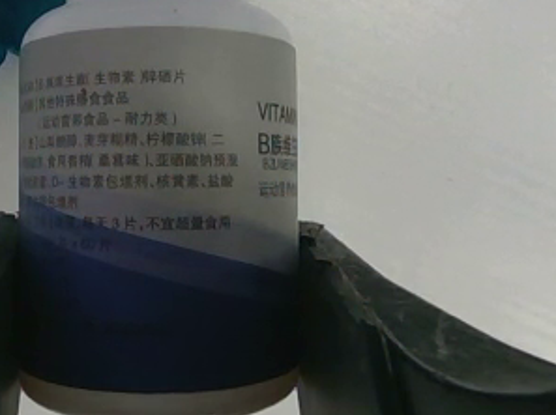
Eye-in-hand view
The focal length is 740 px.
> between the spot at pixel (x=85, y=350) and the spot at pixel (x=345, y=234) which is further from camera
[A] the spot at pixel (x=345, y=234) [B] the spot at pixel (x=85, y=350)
A
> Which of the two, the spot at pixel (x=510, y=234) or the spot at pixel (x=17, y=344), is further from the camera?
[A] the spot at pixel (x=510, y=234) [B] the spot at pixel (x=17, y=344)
A
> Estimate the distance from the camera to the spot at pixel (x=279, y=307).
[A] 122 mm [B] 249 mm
A
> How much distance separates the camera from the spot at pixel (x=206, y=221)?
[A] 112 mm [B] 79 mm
A
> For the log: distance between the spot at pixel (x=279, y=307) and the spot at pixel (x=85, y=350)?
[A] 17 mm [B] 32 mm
B
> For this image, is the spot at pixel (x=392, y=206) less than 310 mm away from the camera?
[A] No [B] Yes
B
